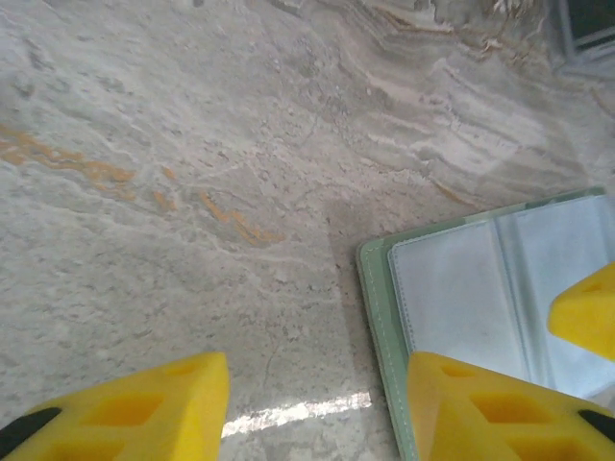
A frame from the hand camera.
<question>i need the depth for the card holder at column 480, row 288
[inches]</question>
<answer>6.6</answer>
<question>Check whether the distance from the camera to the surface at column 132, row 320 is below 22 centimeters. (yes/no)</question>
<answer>yes</answer>
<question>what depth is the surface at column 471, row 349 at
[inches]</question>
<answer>6.5</answer>
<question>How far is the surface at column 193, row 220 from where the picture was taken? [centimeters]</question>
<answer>12.7</answer>
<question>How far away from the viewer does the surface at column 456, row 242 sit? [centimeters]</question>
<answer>16.8</answer>
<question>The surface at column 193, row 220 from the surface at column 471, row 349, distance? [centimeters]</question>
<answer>12.8</answer>
